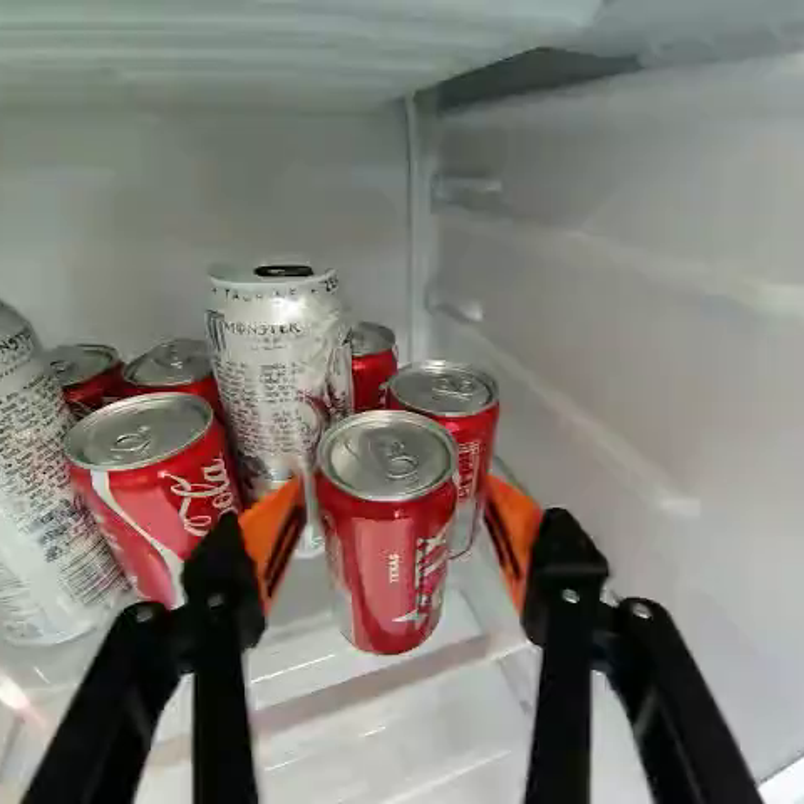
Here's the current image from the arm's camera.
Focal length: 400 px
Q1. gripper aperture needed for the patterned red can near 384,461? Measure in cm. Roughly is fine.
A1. 5 centimeters

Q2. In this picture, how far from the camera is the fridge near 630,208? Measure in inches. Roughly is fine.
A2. 7 inches

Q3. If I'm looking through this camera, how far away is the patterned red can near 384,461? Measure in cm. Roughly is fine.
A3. 15 centimeters

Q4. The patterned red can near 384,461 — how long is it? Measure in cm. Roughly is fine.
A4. 11 centimeters

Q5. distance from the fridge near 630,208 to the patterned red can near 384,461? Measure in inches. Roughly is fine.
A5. 6 inches

